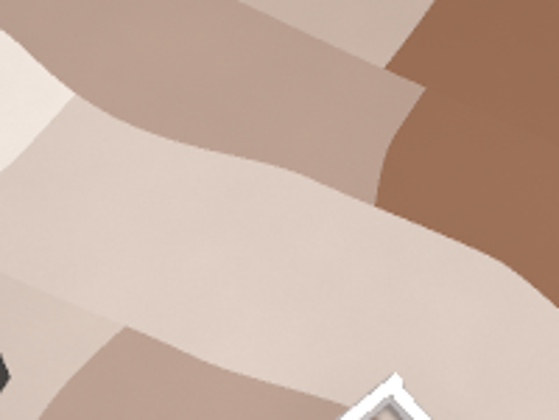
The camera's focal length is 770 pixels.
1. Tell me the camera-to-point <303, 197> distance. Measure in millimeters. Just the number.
167
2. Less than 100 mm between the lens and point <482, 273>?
no
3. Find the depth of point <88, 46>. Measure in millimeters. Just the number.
191
